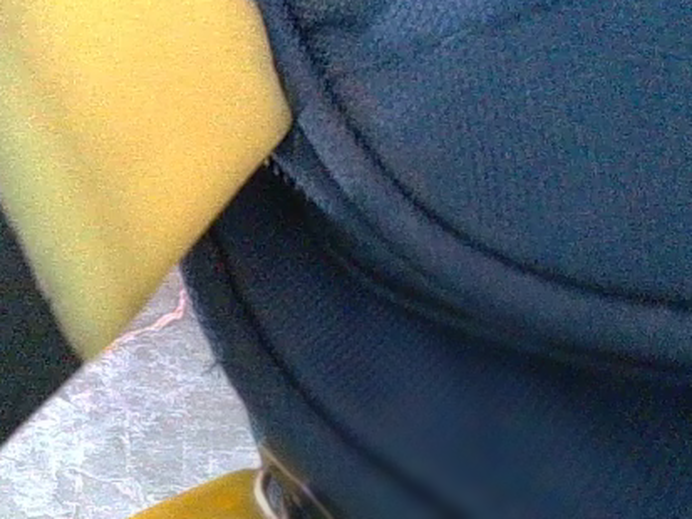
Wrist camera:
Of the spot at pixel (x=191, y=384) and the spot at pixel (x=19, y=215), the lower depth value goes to the spot at pixel (x=19, y=215).
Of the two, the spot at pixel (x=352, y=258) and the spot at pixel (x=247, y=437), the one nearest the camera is the spot at pixel (x=352, y=258).
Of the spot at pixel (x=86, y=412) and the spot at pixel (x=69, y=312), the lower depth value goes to the spot at pixel (x=69, y=312).
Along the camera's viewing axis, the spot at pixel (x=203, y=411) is 19.4 cm out.
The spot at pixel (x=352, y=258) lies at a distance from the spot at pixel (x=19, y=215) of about 4.8 cm.
